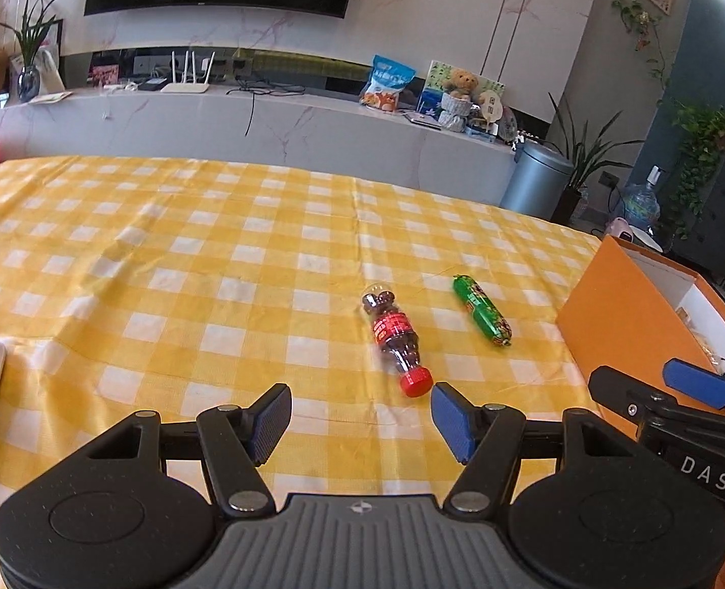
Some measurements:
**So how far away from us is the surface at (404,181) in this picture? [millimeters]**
1545 mm

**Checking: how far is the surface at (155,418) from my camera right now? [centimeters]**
9 cm

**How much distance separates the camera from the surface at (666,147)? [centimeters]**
169 cm

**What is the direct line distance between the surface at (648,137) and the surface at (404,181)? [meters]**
1.65 m

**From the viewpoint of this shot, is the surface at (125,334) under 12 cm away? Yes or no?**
no

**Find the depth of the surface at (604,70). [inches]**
57 in

